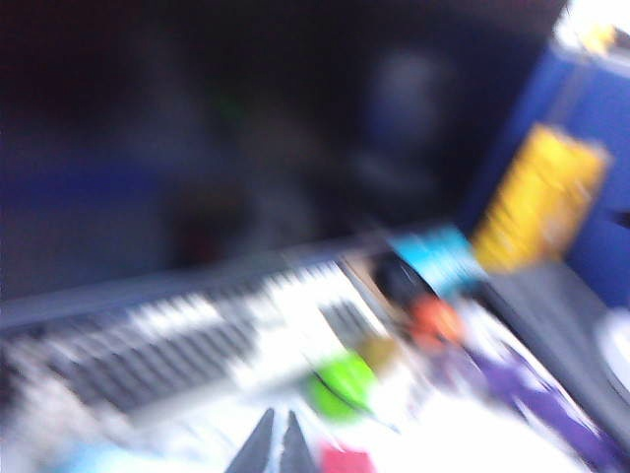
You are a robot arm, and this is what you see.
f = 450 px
hand lateral shift for the green ball ... right 25 mm
the green ball forward distance from tips along the approach axis ... 300 mm
